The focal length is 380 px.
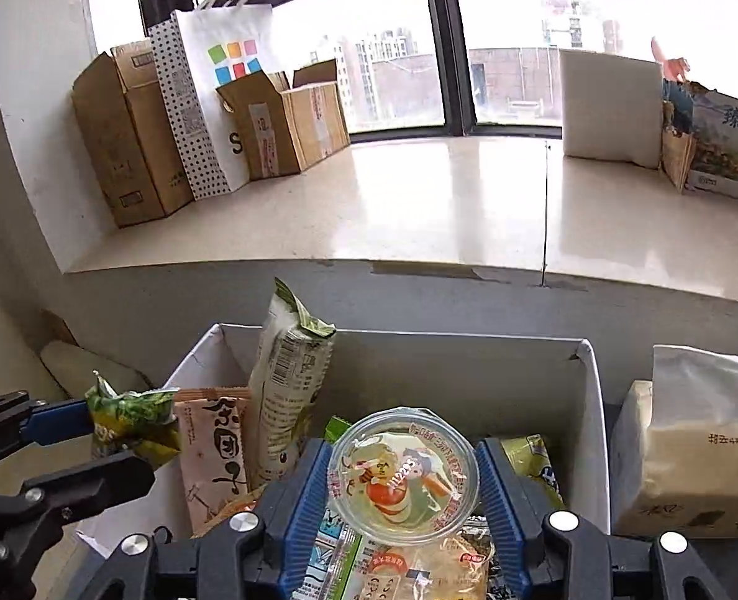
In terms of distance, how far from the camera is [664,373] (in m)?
0.169

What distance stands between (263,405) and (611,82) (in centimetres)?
60.4

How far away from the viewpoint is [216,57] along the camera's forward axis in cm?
59.7

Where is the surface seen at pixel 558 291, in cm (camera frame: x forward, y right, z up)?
(26.2, 14.2, 1.0)

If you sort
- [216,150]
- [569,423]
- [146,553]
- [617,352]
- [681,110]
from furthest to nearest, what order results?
[216,150] → [681,110] → [617,352] → [569,423] → [146,553]

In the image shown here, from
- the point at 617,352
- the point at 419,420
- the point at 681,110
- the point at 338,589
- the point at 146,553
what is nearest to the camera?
the point at 146,553

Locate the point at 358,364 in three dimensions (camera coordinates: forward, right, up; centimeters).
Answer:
(27.4, -0.8, -4.7)

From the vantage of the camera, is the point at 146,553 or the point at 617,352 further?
the point at 617,352

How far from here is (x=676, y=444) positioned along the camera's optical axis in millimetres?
164

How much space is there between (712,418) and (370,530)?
0.717 feet

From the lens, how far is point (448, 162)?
55.4cm

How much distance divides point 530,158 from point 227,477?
56.6cm

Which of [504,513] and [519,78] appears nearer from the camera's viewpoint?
[504,513]

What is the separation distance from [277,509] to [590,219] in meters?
0.366

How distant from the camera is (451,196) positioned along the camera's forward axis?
41.9 cm

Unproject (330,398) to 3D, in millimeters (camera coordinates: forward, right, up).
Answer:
(294, -31, -77)

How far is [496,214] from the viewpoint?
36.0cm

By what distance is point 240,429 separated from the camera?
0.236m

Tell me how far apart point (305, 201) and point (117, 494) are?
0.452 m

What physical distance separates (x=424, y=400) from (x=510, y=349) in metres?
0.078

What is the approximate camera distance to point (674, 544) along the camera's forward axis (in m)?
0.049

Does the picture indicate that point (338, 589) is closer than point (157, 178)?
Yes

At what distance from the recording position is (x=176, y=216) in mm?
662
